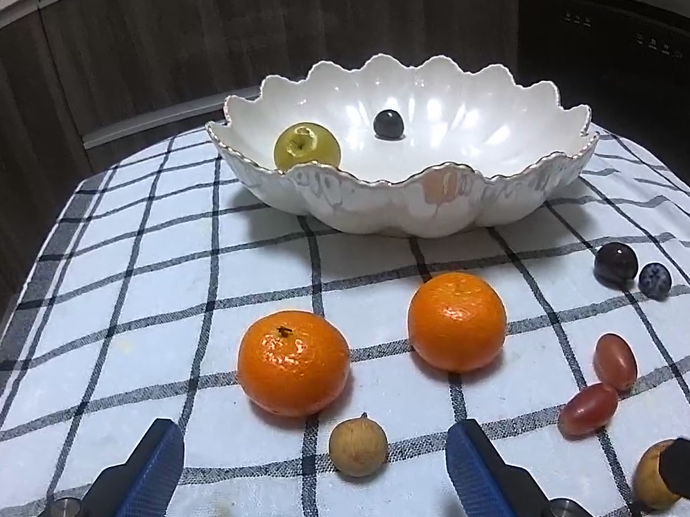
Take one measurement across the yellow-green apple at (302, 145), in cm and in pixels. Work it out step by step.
Physical size ≈ 4.5 cm
Edges: (274, 147), (338, 143)
Apparent size = √((338 − 274)² + (147 − 143)²) = 64 px
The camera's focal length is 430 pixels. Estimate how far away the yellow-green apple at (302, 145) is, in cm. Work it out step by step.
Depth = focal length × physical size / apparent size = 430 × 4.5 / 64 = 30.2 cm
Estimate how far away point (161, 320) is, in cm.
23.2
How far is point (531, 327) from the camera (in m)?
0.196
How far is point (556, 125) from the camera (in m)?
0.275
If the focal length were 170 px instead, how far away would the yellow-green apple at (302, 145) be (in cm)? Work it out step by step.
Depth = focal length × physical size / apparent size = 170 × 4.5 / 64 = 12.0 cm
